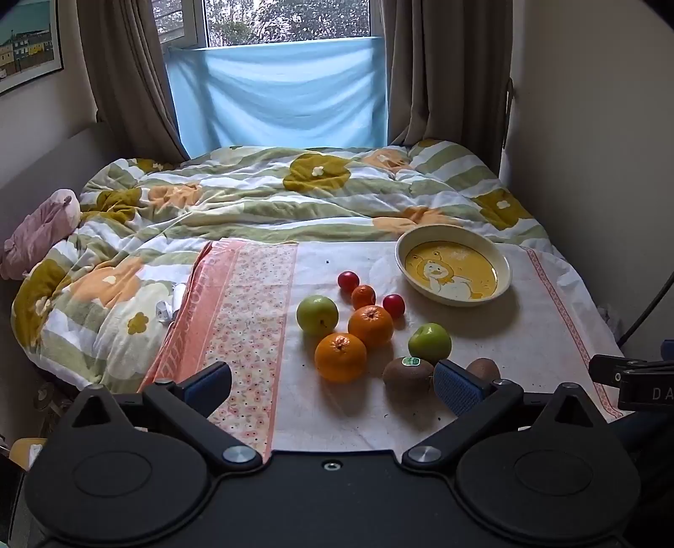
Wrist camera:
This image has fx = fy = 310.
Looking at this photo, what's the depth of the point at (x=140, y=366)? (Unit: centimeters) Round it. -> Around 64 centimeters.
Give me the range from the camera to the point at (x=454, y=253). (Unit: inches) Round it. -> Approximately 21 inches.
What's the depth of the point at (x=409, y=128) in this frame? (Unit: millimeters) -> Looks like 1278 millimeters.
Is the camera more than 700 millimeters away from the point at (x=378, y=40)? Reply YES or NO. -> YES
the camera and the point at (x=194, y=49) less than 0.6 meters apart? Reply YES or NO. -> NO
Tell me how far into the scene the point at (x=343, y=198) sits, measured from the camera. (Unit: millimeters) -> About 1021 millimeters from the camera.
